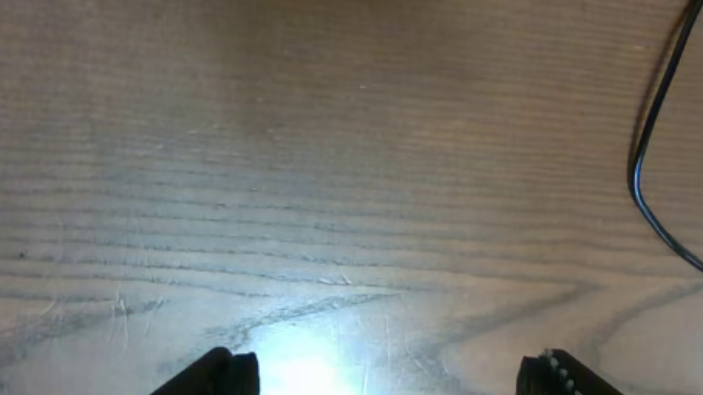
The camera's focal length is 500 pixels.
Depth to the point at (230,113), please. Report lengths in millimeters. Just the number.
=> 219
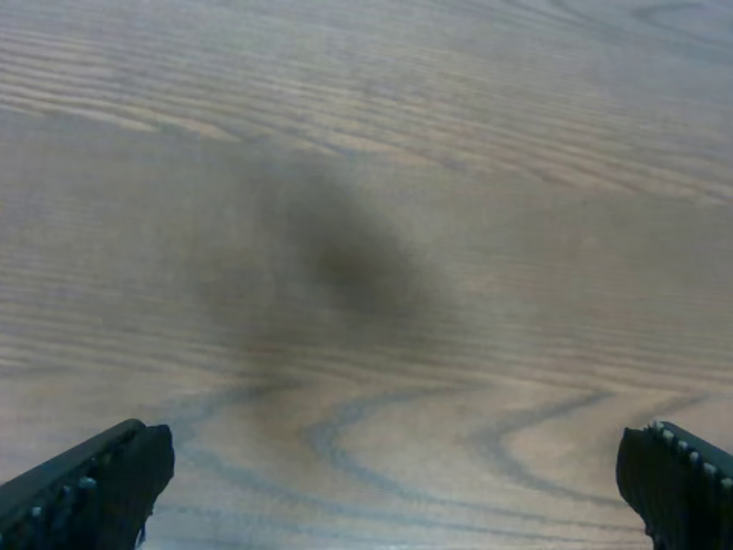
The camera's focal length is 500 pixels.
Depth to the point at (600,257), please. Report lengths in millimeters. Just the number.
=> 397
